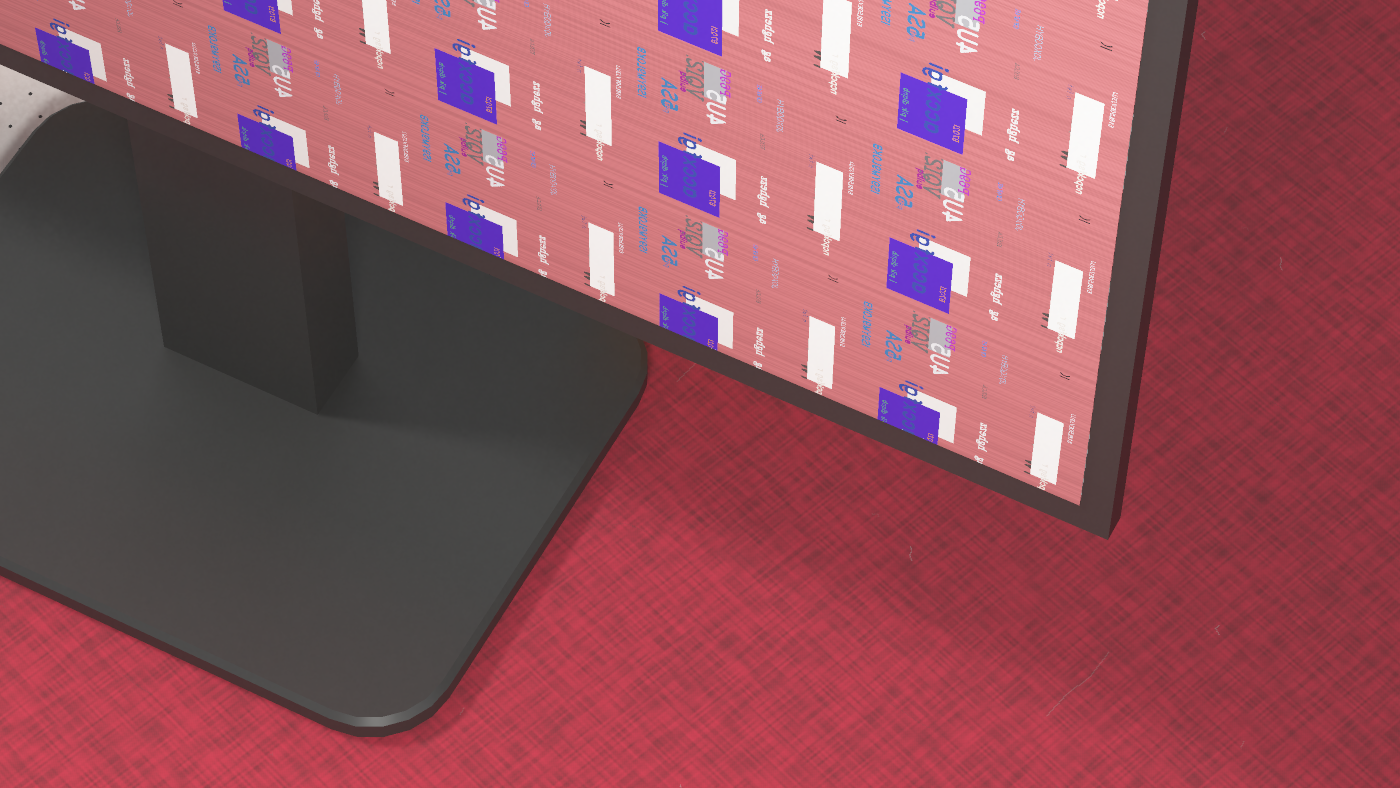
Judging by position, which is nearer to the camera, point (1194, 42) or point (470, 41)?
point (470, 41)

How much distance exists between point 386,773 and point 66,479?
0.139 meters

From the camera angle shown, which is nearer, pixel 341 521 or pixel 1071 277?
pixel 1071 277

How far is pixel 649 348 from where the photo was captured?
1.385 metres

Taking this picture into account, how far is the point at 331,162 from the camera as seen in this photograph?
1.223 meters

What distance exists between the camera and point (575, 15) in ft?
3.657

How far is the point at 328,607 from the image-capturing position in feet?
4.323

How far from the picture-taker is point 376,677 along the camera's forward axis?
4.278 feet

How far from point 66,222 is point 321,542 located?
0.148 metres

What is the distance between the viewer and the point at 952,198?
1096mm

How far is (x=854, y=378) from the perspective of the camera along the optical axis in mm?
1179

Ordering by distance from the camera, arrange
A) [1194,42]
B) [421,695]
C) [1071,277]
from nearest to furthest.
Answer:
1. [1071,277]
2. [421,695]
3. [1194,42]

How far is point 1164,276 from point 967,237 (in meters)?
0.307

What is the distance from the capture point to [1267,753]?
1303mm

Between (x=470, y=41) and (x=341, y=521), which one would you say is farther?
(x=341, y=521)

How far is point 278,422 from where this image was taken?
4.447 ft

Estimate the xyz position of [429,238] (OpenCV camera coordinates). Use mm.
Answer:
(-75, -43, 1230)

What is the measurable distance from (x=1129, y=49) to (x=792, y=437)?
366mm

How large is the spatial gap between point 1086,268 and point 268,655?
1.078ft

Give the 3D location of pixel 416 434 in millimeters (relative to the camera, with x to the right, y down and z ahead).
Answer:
(-86, 12, 1353)

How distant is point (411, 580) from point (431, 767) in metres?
0.060

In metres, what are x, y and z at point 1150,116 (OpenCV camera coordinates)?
(0.105, -0.065, 1.035)

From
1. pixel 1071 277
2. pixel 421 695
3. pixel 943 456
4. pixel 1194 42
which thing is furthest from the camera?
pixel 1194 42
